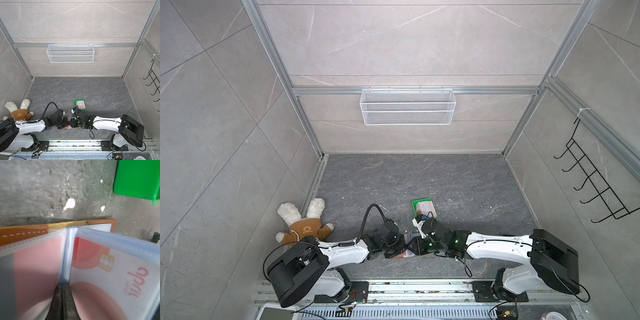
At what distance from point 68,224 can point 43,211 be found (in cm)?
2.5

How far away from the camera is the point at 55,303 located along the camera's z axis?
6.8cm

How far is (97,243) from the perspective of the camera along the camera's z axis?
7.8 cm

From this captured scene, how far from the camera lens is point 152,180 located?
0.090 m

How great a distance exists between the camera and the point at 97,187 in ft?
0.315

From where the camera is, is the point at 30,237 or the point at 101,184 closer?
the point at 30,237

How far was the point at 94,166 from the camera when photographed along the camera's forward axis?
85 mm

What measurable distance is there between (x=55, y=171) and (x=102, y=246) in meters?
0.058

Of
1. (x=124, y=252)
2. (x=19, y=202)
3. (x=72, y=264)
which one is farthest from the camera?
(x=72, y=264)

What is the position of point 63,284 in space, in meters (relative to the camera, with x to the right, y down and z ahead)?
(-0.015, 0.038, 0.089)

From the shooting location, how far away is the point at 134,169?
98mm

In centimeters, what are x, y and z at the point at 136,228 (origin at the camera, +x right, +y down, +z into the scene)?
(13.1, -2.7, 25.5)

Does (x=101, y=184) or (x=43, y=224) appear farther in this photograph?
(x=101, y=184)

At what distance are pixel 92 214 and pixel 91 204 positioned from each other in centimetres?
1.1

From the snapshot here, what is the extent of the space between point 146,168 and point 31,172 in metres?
0.096

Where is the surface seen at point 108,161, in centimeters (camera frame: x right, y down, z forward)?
(2.7, -7.2, 9.8)

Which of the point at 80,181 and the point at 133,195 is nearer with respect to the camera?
the point at 80,181

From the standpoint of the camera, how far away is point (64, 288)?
0.085 m

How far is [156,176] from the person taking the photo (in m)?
0.087

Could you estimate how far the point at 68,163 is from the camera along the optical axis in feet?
0.209

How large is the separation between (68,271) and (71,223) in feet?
0.135

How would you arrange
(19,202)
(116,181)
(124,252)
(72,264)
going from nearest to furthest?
(19,202), (124,252), (72,264), (116,181)
